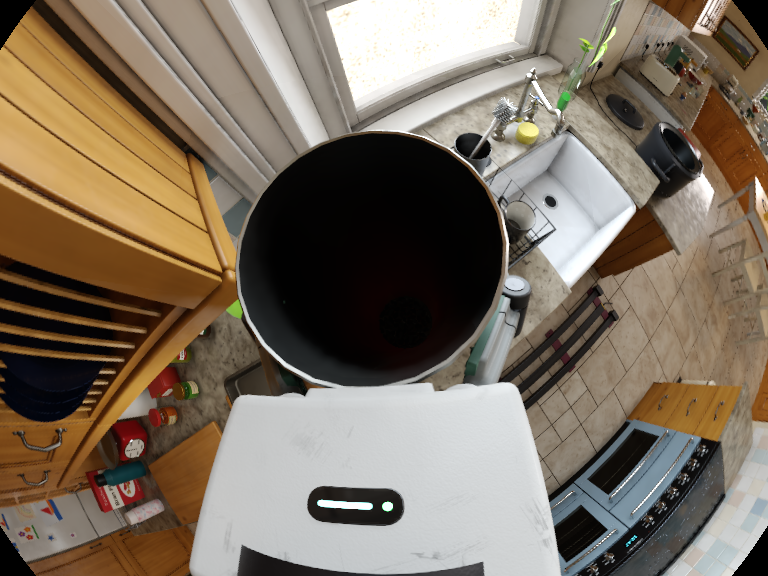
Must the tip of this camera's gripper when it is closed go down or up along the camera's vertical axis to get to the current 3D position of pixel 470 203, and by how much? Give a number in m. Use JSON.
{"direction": "up", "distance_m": 0.020}

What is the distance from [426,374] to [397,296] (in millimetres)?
313

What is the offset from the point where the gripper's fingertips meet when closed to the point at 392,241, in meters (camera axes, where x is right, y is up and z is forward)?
(0.007, 0.021, 0.049)

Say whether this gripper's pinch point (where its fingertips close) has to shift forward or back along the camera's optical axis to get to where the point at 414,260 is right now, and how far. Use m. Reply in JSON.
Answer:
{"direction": "forward", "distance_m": 0.079}

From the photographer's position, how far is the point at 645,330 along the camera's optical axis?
1342 millimetres

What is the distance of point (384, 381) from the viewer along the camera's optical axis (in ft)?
0.285

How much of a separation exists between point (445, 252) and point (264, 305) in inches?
4.57

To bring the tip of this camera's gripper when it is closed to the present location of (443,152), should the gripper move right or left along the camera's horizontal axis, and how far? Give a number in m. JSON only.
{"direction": "right", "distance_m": 0.023}

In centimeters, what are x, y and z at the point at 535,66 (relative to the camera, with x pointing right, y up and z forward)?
(70.6, 103.3, 82.9)

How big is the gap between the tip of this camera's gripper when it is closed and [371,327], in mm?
176

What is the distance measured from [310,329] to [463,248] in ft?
0.298

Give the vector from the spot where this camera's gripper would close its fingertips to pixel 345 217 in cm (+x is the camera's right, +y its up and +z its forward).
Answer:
(-2.3, 2.8, 0.0)

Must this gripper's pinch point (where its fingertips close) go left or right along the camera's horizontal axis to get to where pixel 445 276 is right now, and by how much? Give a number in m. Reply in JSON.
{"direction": "right", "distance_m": 0.047}

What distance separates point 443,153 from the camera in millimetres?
95

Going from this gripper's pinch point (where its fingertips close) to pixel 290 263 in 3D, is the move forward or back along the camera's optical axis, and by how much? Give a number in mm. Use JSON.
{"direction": "back", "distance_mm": 22}

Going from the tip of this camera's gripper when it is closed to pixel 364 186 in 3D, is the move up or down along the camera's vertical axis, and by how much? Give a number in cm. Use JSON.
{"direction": "up", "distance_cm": 3.9}

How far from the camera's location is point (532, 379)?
139.8 cm

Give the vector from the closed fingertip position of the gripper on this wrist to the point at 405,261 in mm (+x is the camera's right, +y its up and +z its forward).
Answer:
(20, 10, 89)

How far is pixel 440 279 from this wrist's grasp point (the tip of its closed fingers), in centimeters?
8.1

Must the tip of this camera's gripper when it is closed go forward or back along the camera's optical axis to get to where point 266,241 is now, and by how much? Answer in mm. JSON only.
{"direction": "back", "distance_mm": 45}
